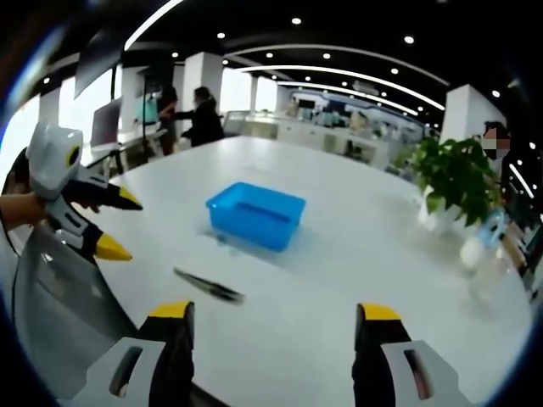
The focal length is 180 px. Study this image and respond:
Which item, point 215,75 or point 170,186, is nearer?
point 170,186

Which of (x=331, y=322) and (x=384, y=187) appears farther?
(x=384, y=187)

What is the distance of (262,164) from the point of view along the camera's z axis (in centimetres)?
69.3

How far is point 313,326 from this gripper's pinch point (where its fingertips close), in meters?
0.13

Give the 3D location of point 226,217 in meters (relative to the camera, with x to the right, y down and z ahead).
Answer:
(-0.088, 0.004, 0.327)

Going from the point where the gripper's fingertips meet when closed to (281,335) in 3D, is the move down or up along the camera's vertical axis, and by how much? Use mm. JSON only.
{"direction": "down", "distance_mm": 90}

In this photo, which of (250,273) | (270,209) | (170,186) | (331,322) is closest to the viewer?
(331,322)

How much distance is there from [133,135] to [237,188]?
2.23 m

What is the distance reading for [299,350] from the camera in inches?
6.80

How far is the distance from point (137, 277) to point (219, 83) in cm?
421.9

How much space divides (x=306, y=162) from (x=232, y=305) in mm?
700

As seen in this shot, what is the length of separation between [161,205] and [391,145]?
2640 millimetres

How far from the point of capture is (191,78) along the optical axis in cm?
242.5

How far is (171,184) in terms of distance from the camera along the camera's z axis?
0.50 meters

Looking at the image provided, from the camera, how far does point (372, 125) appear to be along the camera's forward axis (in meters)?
3.68

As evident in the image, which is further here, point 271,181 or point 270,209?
point 271,181

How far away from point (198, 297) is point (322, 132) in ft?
8.90

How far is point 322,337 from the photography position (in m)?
0.19

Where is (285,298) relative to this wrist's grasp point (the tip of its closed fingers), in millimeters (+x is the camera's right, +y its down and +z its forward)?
(12, 58, 113)

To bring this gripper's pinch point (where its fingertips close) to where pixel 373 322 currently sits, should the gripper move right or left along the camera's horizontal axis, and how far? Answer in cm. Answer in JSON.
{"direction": "right", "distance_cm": 6.7}

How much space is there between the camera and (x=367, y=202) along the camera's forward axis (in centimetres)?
52.5

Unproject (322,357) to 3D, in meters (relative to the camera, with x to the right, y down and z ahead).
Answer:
(0.060, 0.176, 0.164)

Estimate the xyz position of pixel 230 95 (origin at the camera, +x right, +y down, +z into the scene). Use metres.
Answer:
(-1.073, -2.956, 3.585)

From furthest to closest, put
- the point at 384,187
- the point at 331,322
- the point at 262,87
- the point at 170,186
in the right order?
the point at 262,87
the point at 384,187
the point at 170,186
the point at 331,322

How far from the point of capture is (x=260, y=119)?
286.0 cm

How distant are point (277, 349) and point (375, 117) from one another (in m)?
5.13

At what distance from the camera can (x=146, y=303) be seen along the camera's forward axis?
0.623 feet
